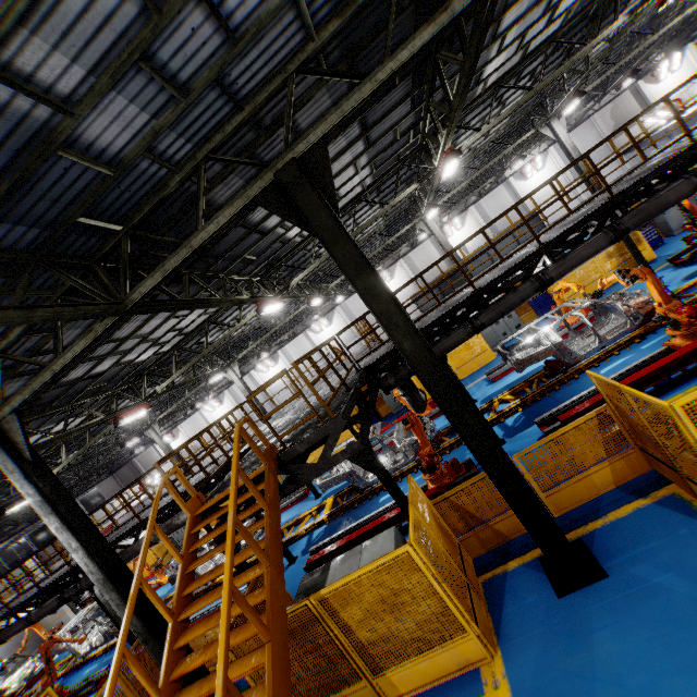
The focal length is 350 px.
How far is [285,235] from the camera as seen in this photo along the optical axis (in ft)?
38.3

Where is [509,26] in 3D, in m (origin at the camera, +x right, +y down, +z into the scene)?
(4.01, -8.04, 8.70)

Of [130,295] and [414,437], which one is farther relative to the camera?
[414,437]

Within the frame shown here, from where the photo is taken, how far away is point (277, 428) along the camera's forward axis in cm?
1102

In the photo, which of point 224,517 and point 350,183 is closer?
point 224,517

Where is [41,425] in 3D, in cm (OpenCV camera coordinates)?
(-1125, 282, 1279)

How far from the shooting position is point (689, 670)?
3.97m

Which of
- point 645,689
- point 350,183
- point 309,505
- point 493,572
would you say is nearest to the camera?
point 645,689

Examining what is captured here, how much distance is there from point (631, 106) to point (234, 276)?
38163 mm

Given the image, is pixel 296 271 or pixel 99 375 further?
pixel 296 271

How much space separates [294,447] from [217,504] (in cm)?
224

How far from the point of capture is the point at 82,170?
15.1 ft

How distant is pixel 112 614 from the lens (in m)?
13.7

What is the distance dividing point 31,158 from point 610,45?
1786cm

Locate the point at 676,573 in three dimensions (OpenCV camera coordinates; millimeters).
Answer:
(4567, 3128, 4848)

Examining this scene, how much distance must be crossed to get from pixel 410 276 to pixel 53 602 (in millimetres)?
32219

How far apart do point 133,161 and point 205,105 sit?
1.31m

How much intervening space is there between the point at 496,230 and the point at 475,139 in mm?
23698

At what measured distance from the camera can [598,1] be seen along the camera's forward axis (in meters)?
10.6

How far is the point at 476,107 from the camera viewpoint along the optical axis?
40.4ft

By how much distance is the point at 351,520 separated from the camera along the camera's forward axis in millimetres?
12109

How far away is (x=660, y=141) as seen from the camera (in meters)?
29.9

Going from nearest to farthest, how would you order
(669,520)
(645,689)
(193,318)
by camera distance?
(645,689)
(669,520)
(193,318)
